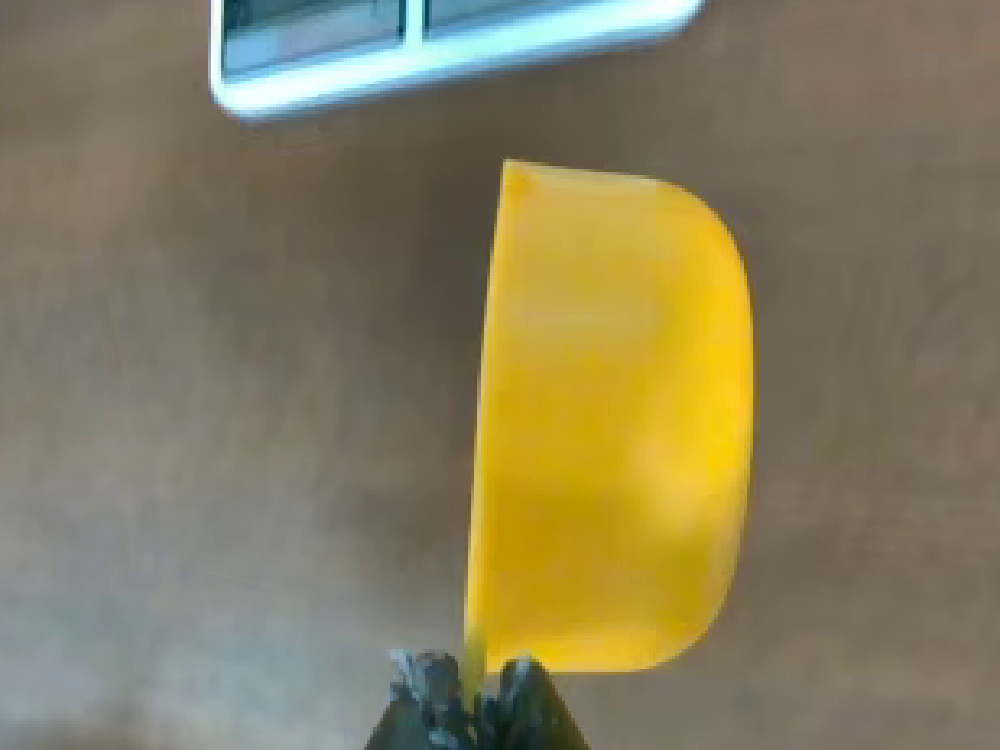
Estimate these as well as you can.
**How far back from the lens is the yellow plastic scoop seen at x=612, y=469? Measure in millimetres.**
102

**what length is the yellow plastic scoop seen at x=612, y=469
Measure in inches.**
2.0

